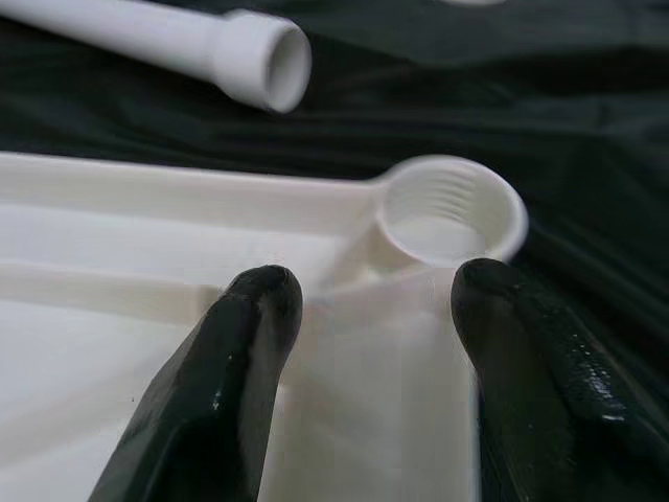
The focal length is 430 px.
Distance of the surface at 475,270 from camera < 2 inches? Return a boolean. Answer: false
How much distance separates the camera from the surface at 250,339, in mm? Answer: 66 millimetres
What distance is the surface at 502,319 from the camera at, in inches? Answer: 3.0 inches
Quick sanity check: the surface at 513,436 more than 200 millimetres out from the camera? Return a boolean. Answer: false
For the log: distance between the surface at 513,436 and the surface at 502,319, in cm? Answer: 1.9 centimetres
